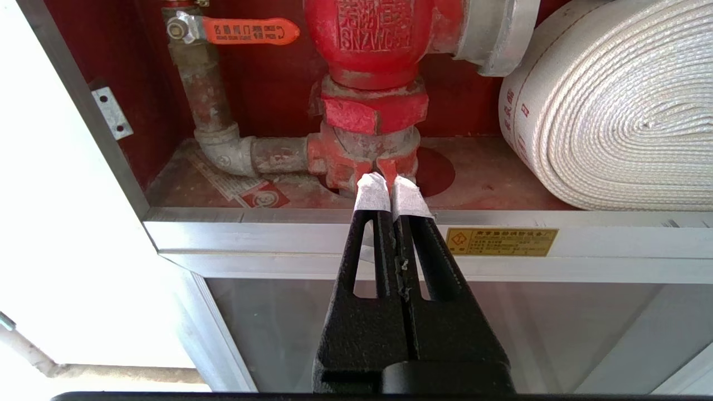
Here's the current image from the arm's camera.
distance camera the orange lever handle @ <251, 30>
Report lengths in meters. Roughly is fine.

0.26 meters

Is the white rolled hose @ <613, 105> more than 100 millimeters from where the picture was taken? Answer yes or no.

yes

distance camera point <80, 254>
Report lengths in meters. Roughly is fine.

0.69 meters

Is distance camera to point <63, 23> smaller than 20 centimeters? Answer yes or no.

no

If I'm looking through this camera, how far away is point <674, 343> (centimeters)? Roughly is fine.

40 centimeters

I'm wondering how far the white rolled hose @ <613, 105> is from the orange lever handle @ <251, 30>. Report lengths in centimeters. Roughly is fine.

27 centimeters

